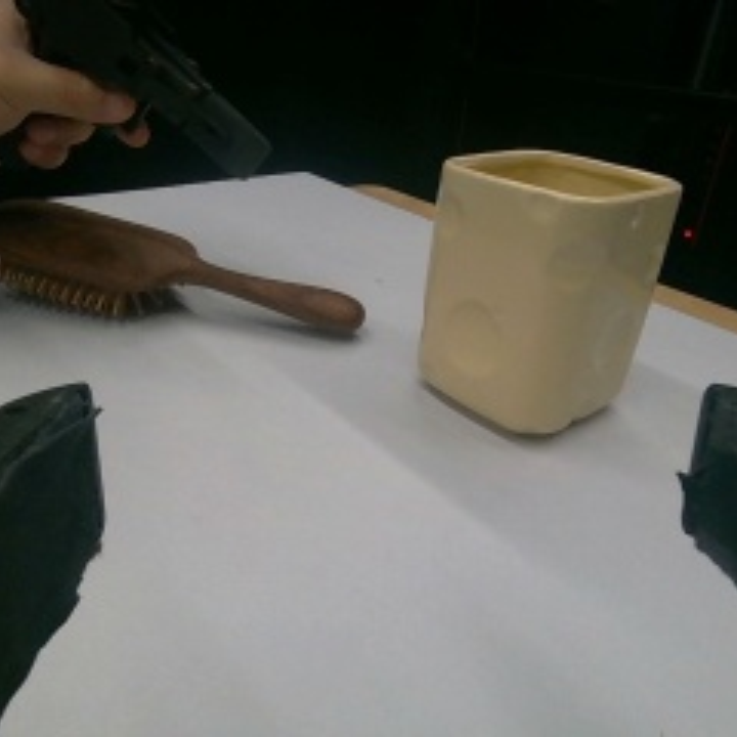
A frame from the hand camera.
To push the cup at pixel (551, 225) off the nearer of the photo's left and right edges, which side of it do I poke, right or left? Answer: Left
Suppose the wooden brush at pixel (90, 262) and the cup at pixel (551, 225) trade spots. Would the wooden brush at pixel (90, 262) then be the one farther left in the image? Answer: No
